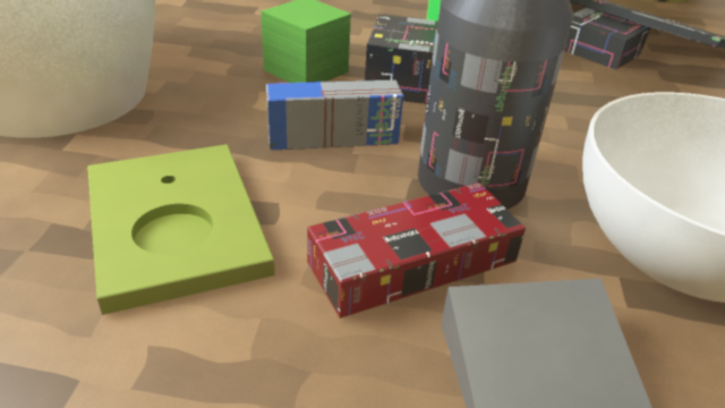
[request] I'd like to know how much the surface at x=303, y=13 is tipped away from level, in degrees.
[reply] 0 degrees
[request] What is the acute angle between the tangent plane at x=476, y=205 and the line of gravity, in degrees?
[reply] 90 degrees
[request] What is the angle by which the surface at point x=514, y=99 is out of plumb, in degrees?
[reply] 0 degrees
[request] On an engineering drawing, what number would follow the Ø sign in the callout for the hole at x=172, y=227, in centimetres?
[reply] 4 cm
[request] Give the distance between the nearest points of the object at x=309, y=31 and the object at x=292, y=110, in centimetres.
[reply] 5 cm
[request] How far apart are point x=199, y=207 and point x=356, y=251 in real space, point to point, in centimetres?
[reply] 9 cm
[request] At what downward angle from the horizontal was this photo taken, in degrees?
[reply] 37 degrees
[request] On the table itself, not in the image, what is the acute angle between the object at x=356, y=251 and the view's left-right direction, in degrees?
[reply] 26 degrees
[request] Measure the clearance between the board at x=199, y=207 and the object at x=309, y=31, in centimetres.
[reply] 10 cm
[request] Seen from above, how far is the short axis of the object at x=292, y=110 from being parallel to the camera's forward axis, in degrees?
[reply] 10 degrees
